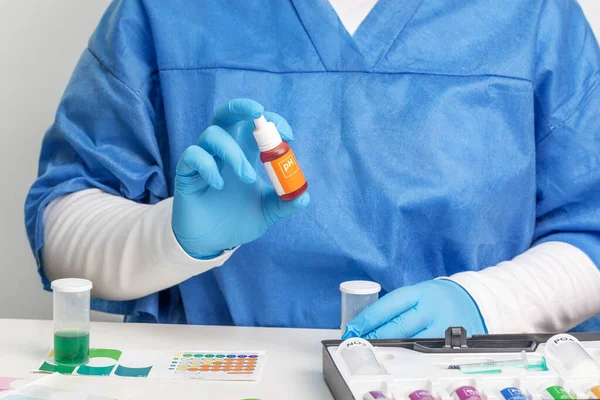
Prompt: how wide would u say the blue latex glove at (228, 185) is
Response: 0.104 metres

Prompt: how long is the thing, the small reagent bottle at (279, 161)
Response: About 0.064 metres, I think.

Prompt: length the color comparison chart at (165, 365) please
Response: It's about 0.173 metres long.

Prompt: Before I go further, how long is the plastic vial with green liquid?
Response: Roughly 0.067 metres.

Prompt: Need the white test card with colored dots at (217, 365)'s length.
Response: I'd guess 0.072 metres.

Prompt: Hey, how wide's the small reagent bottle at (279, 161)?
Response: Just about 0.023 metres.

